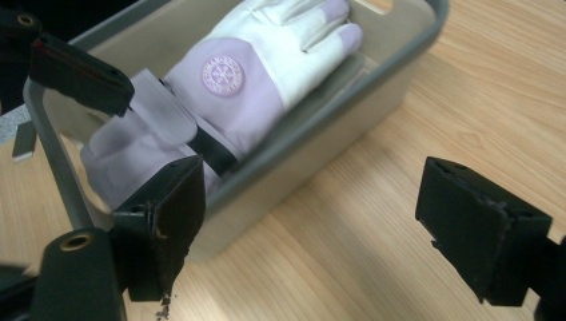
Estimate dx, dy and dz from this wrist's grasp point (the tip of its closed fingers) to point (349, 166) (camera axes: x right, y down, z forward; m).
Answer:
(0.046, -0.001, 0.126)

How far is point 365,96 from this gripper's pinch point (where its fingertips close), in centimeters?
9.0

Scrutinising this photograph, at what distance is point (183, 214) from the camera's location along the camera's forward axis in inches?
3.06

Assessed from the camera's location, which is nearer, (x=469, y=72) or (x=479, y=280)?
(x=479, y=280)

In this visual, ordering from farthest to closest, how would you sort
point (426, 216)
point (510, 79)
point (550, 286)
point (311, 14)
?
1. point (510, 79)
2. point (311, 14)
3. point (426, 216)
4. point (550, 286)

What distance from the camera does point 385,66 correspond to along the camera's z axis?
0.567 feet

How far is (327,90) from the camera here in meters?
0.245

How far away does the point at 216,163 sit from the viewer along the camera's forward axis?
0.603ft

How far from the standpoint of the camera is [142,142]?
0.191m

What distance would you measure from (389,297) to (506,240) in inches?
5.89

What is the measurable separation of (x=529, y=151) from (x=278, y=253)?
8.17 inches

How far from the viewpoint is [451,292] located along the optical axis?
187 mm

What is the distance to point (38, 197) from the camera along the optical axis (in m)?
0.271

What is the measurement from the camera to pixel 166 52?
27.6cm

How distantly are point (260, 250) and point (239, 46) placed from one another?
15.2cm

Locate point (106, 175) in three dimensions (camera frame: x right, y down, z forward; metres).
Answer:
(-0.113, 0.010, 0.184)

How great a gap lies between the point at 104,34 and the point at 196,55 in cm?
9.4

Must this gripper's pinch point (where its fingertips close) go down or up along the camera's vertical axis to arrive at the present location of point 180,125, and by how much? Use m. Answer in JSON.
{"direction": "up", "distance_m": 0.029}

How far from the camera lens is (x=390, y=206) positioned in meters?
0.219

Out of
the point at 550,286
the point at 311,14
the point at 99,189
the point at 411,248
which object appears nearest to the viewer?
the point at 550,286

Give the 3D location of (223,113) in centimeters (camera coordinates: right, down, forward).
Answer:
(-4.1, -3.3, 20.1)

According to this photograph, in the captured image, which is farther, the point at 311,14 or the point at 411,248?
the point at 311,14

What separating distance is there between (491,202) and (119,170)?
0.630ft

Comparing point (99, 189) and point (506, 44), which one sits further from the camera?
point (506, 44)

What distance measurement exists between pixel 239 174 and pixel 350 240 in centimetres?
10.8

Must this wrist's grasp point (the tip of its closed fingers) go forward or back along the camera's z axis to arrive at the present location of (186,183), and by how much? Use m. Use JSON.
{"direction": "back", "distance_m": 0.032}

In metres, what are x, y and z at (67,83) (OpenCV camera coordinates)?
(-0.099, -0.035, 0.132)
